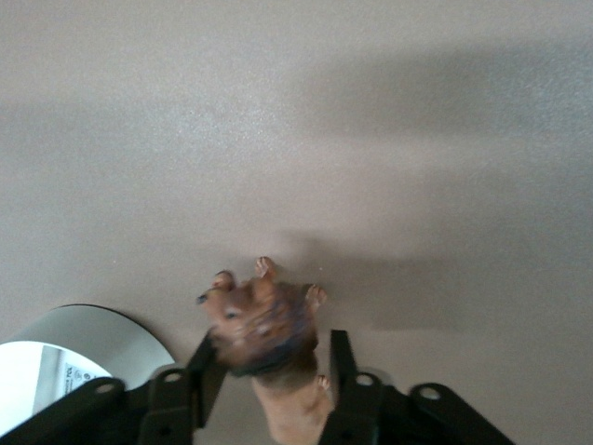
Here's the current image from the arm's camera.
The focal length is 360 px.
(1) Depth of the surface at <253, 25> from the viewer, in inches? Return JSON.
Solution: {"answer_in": 6.2}
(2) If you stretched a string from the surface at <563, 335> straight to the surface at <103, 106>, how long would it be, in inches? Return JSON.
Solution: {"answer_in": 9.9}
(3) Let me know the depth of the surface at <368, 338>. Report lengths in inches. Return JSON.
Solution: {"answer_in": 7.5}
